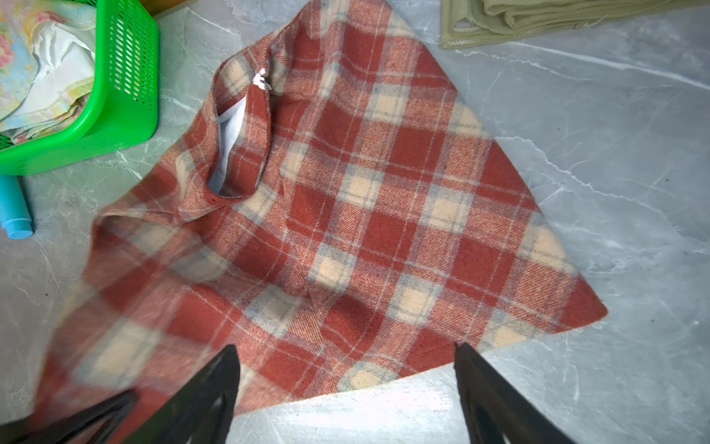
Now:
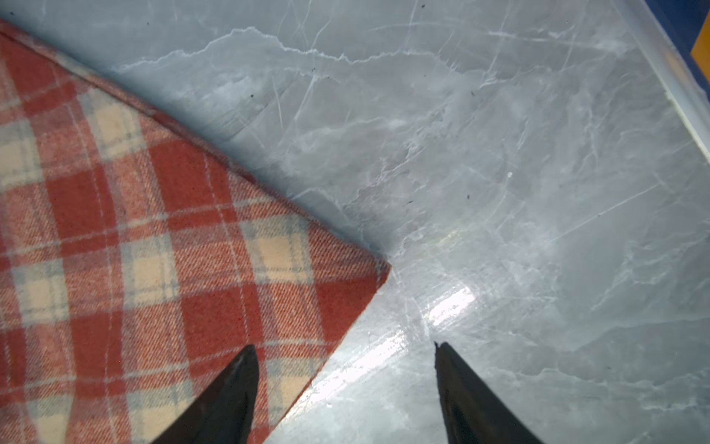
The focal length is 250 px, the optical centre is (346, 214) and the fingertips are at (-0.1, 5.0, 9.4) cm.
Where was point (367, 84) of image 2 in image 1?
[600, 210]
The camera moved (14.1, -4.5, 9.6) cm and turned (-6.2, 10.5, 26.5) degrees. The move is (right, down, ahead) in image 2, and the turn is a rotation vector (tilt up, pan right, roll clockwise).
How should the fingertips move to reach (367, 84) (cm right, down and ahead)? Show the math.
Same point in image 1: (600, 210)
Lens distortion: small
With the camera's turn undone = (600, 210) rotated by (6.2, -10.5, -26.5) degrees = (498, 95)
Disparity in x = 498 − 367 = 131 px
Pixels from centre = 498 − 346 = 152 px
Depth = (focal length × move right − pixels from centre × move ahead) ÷ disparity = (250 × 14.1 − 152 × 9.6) ÷ 131 = (3525 − 1459.2) ÷ 131 = 2065.8 ÷ 131 = 15.8 cm
Right of the camera ≈ 1.3 cm
Down from the camera ≈ -7.7 cm
Offset = (right, down, depth) − fingertips = (1.3, -7.7, 15.8) − (-0.1, 5.0, 9.4) = (1.4, -12.7, 6.4) cm
Between the fingers? no
